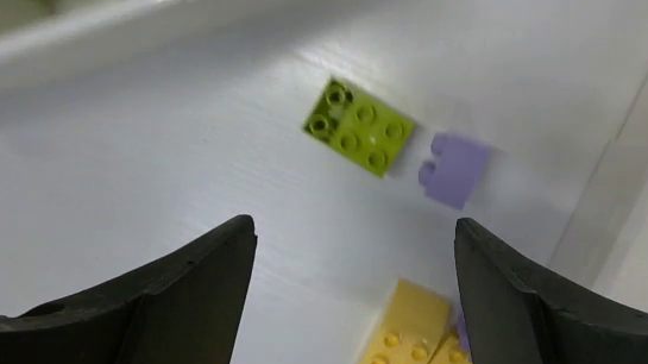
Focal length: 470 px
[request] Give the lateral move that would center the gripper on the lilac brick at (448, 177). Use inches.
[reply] Just about 1.6 in right.
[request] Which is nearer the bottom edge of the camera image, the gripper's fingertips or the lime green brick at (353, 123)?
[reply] The gripper's fingertips are nearer the bottom of the camera image than the lime green brick at (353, 123).
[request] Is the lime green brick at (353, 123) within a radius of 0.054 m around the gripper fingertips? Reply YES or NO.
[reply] NO
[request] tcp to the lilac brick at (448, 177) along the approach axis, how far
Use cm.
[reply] 5.5 cm from the fingertips.
